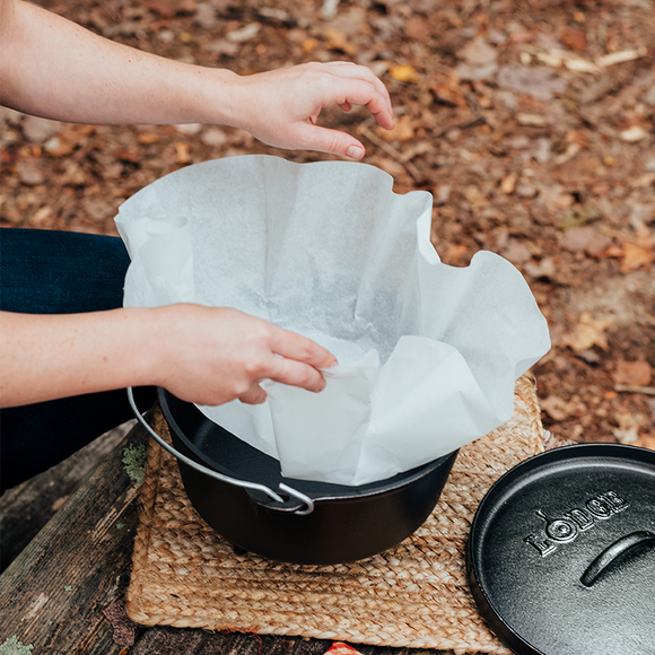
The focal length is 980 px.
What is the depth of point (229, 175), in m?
0.983
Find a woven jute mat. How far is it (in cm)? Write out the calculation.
Pixel: (326, 593)
Opposite edges: (130, 590), (540, 451)
Size in pixels = √((540 − 130)² + (590 − 451)²) = 433 px
Physical size ≈ 41.0 cm
Distance from the camera = focal length × physical size / size in pixels = 980 × 41.0 / 433 = 92.8 cm
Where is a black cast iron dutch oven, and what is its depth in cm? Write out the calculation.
Pixel: (290, 501)
Opposite edges: (134, 413), (415, 529)
Size in pixels = √((415 − 134)² + (529 − 413)²) = 304 px
Physical size ≈ 26.4 cm
Distance from the camera = focal length × physical size / size in pixels = 980 × 26.4 / 304 = 85.1 cm
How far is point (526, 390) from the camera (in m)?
1.105
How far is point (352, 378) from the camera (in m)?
0.786
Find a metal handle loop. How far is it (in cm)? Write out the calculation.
Pixel: (220, 474)
Opposite edges: (128, 398), (311, 513)
Size in pixels = √((311 − 128)² + (513 − 398)²) = 216 px
Physical size ≈ 17.1 cm
Distance from the camera = focal length × physical size / size in pixels = 980 × 17.1 / 216 = 77.6 cm
